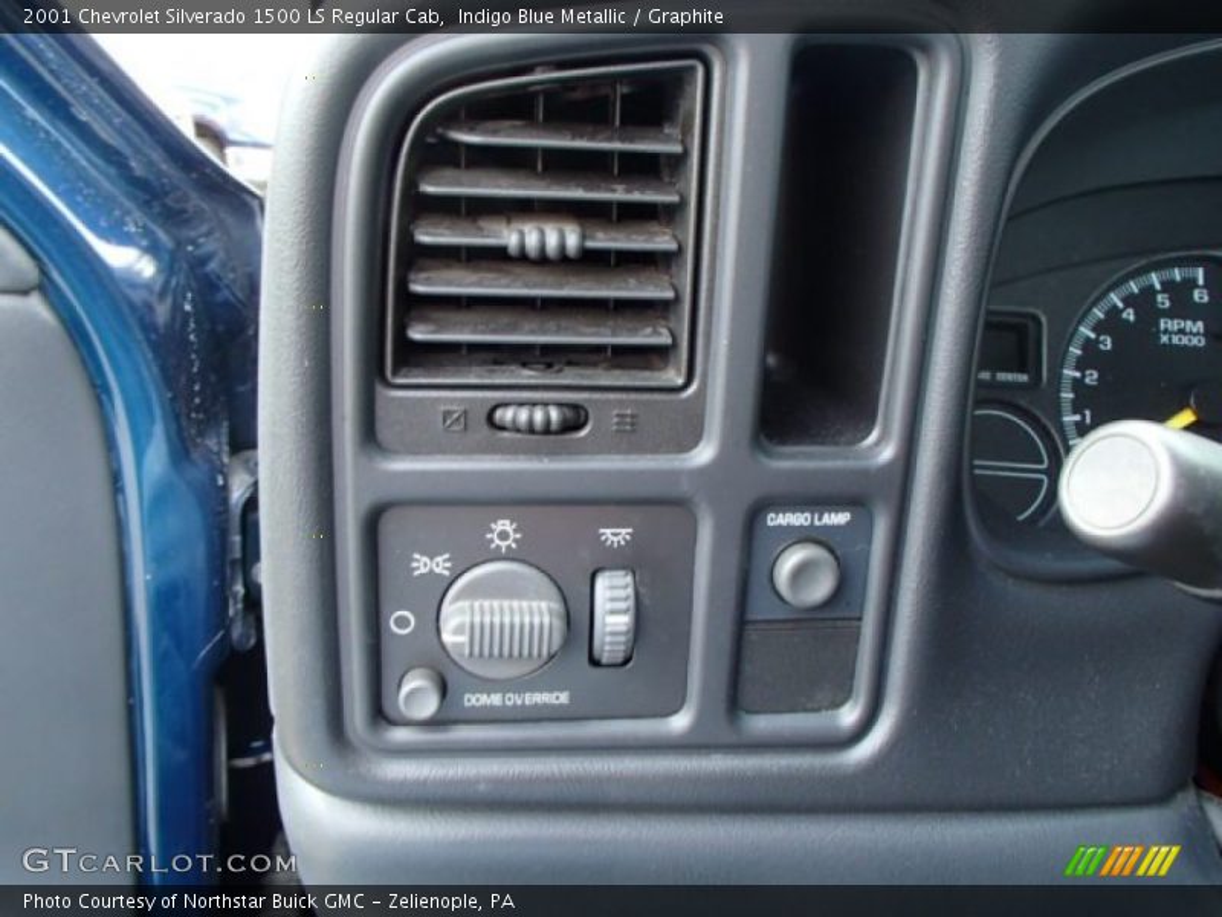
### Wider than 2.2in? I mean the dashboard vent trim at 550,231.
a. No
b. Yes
b

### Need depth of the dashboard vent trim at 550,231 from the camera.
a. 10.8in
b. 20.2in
b

